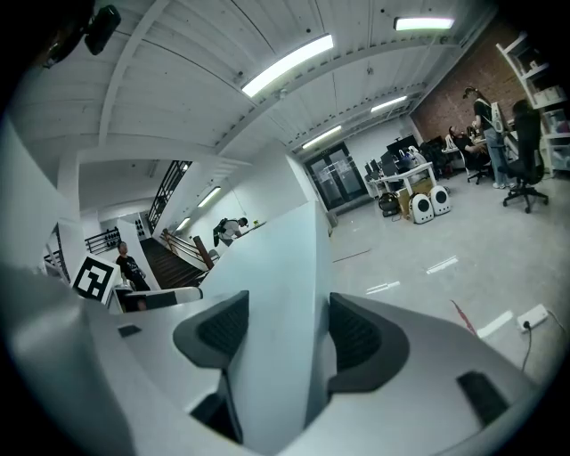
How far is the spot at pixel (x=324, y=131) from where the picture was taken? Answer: It's roughly 334.3 centimetres from the lens.
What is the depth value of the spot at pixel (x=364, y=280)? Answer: 129.3 centimetres from the camera.
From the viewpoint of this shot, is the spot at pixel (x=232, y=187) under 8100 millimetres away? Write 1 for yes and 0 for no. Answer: 1
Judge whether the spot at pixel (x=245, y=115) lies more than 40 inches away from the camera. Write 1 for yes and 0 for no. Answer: 1
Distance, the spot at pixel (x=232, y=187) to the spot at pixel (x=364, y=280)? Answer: Just about 422.8 centimetres.
